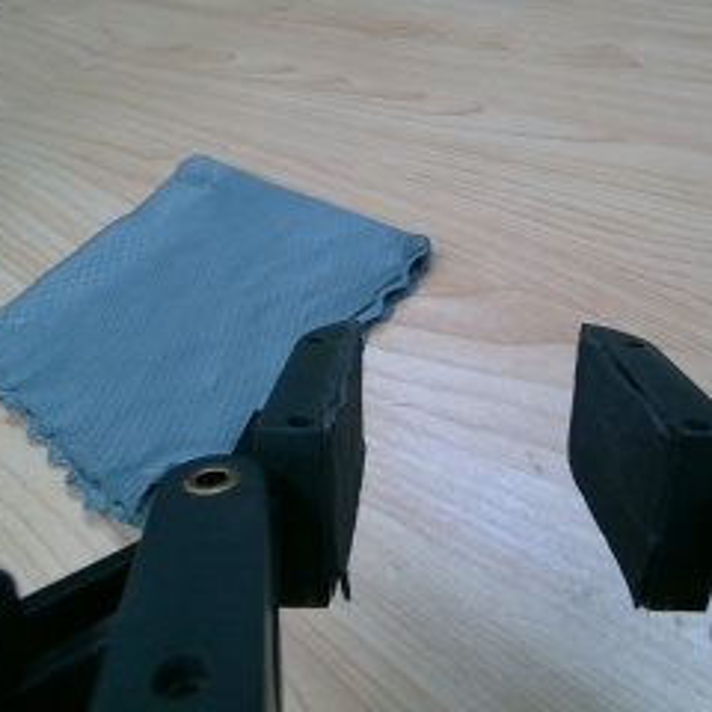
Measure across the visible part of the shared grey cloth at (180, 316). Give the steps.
Real span ≈ 12.5 cm
Edge pixels: (37, 438), (320, 198)
Span in pixels = √((320 − 37)² + (438 − 198)²) = 371 px
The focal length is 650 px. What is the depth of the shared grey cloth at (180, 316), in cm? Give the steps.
Depth = focal length × real span ÷ span in pixels = 650 × 12.5 ÷ 371 = 21.9 cm
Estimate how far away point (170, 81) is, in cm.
35.8
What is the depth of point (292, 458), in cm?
7.4
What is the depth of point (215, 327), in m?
0.210
